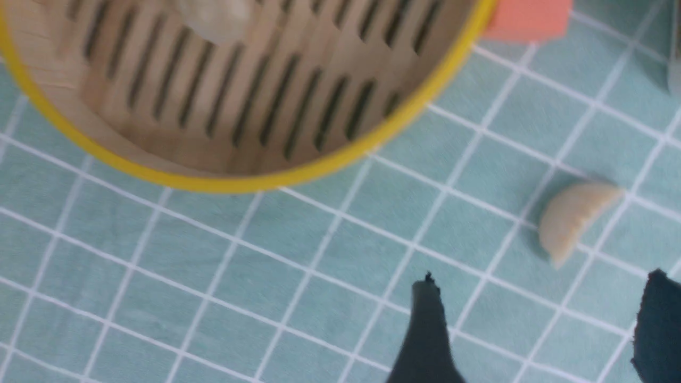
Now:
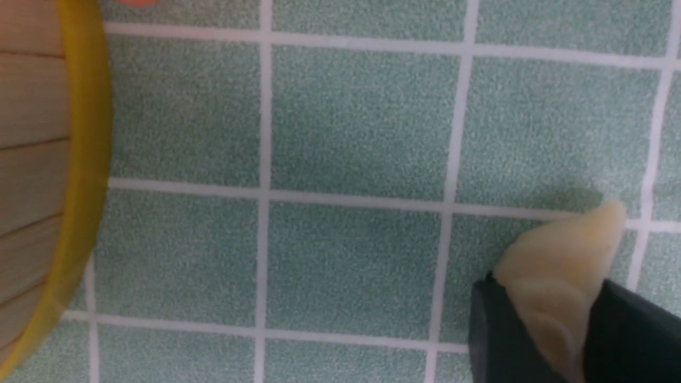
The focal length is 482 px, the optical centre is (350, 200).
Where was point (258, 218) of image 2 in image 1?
[474, 139]
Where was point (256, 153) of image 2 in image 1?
[487, 110]
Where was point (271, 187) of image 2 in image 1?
[487, 127]
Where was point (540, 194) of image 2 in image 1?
[600, 173]
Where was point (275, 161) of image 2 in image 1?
[494, 116]
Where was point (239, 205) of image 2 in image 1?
[469, 129]
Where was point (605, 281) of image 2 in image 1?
on the gripper
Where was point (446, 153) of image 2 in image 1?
[569, 140]
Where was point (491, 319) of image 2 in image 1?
on the gripper
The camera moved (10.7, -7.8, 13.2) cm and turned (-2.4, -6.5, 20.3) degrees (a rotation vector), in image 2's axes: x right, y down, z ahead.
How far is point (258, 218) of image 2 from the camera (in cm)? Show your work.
Same point in image 1: (474, 139)
Lens distortion: small
Corrected for the turn = (474, 139) rotated by (2.4, 6.5, -20.3) degrees = (500, 65)
Shift in x = 500 - 258 = 242 px
Pixels from centre = 500 - 350 = 150 px
Depth = (focal length * move right - pixels from centre * move ahead) / shift = (482 * 10.7 - 150 * 13.2) / 242 = (5157.4 - 1980) / 242 = 3177.4 / 242 = 13.1 cm
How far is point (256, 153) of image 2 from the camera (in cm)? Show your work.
Same point in image 1: (487, 110)
Lens distortion: small
Corrected for the turn = (487, 110) rotated by (2.4, 6.5, -20.3) degrees = (503, 32)
Shift in x = 503 - 256 = 247 px
Pixels from centre = 503 - 350 = 153 px
Depth = (focal length * move right - pixels from centre * move ahead) / shift = (482 * 10.7 - 153 * 13.2) / 247 = (5157.4 - 2019.6) / 247 = 3137.8 / 247 = 12.7 cm
